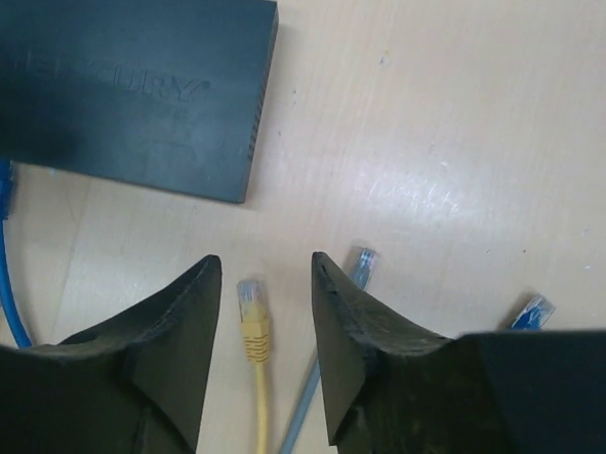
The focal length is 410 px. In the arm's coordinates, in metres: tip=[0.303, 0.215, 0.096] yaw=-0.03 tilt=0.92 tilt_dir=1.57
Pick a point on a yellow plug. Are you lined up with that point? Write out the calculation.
Yellow plug: at (254, 316)
Going straight down, the gripper lands at: (276, 252)
Gap right in the image ≈ -0.011 m
Gap up in the image ≈ -0.032 m
Image right, in the arm's axes = (cos(yaw), sin(yaw)) = (cos(-0.03), sin(-0.03)) = (1.000, -0.030)
Image up, in the arm's axes = (-sin(yaw), cos(yaw)) = (0.030, 1.000)
Move = gap right × image right + gap up × image up = -0.011 × (1.000, -0.030) + (-0.032) × (0.030, 1.000) = (-0.012, -0.032) m
Goal = tip + move = (0.303, 0.215) + (-0.012, -0.032) = (0.291, 0.183) m
Length of the move = √((-0.012)² + (-0.032)²) = 0.034 m
Lined up (within 0.02 m)? 0.034 ≥ 0.02, so no
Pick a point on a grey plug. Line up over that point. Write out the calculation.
Grey plug: at (362, 263)
Going straight down, the gripper lands at: (276, 252)
Gap right in the image ≈ 0.044 m
Gap up in the image ≈ -0.006 m
Image right, in the arm's axes = (cos(yaw), sin(yaw)) = (cos(-0.03), sin(-0.03)) = (1.000, -0.030)
Image up, in the arm's axes = (-sin(yaw), cos(yaw)) = (0.030, 1.000)
Move = gap right × image right + gap up × image up = 0.044 × (1.000, -0.030) + (-0.006) × (0.030, 1.000) = (0.044, -0.007) m
Goal = tip + move = (0.303, 0.215) + (0.044, -0.007) = (0.347, 0.208) m
Length of the move = √(0.044² + (-0.007)²) = 0.045 m
Lined up before moving (within 0.02 m)? 0.045 ≥ 0.02, so no
